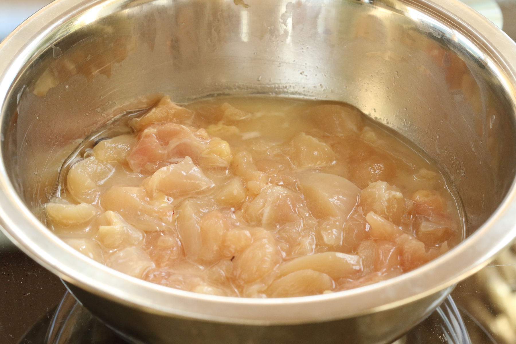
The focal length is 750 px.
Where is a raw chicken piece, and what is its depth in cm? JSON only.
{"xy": [166, 147], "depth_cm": 37.7}
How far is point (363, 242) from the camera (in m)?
0.326
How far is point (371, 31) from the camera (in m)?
0.390
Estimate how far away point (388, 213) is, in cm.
34.3
